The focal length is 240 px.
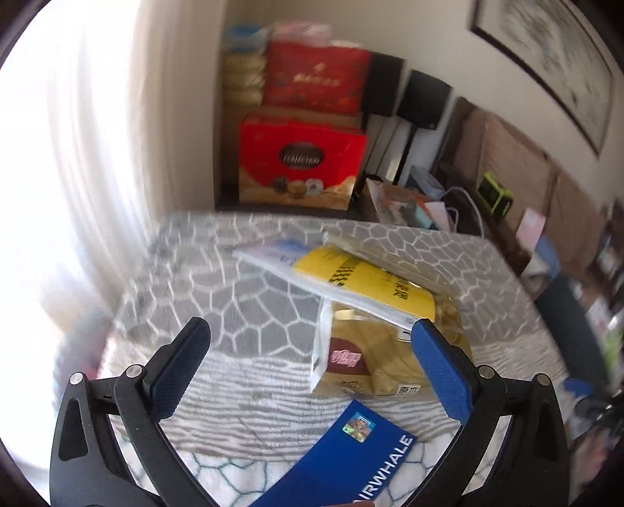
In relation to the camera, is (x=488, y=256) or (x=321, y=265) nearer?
(x=321, y=265)

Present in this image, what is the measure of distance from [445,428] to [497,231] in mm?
608

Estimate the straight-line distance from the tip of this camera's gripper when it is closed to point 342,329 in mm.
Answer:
42

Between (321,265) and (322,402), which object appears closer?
(322,402)

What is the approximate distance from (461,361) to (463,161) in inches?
44.21

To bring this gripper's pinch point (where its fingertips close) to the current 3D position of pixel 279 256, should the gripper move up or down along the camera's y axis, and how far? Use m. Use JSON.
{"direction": "up", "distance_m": 0.030}

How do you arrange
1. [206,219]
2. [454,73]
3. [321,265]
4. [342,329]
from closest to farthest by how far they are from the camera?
[342,329] < [321,265] < [206,219] < [454,73]

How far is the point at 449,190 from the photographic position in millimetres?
840

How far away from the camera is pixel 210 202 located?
54.2 cm

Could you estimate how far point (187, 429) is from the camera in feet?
0.42

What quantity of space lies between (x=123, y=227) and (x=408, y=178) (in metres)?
1.18

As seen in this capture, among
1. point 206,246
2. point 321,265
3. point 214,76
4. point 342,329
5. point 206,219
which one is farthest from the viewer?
point 214,76

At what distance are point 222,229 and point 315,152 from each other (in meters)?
0.39

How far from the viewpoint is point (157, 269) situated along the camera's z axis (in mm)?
234

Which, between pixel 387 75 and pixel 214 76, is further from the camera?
pixel 387 75

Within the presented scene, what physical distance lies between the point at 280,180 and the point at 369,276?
1.647ft

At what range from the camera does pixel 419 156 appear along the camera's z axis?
104.3cm

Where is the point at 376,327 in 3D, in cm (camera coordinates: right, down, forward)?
(4.7, 5.4, 16.1)

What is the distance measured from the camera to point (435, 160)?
102.4 cm

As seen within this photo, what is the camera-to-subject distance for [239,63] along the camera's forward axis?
0.49 m

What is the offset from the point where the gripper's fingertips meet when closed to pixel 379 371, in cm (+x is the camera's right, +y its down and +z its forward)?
(4.9, 4.9, 1.8)

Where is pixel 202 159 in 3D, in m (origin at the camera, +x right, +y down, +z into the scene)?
(-0.233, -0.200, 0.462)

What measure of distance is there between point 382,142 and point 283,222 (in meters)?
0.87

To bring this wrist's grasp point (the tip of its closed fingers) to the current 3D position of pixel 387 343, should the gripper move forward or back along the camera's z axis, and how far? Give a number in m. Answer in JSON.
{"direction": "forward", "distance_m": 0.025}

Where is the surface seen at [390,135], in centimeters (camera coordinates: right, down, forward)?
(36.1, -52.1, 95.0)

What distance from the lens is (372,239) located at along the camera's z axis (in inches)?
12.99

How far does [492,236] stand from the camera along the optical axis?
1.813 feet
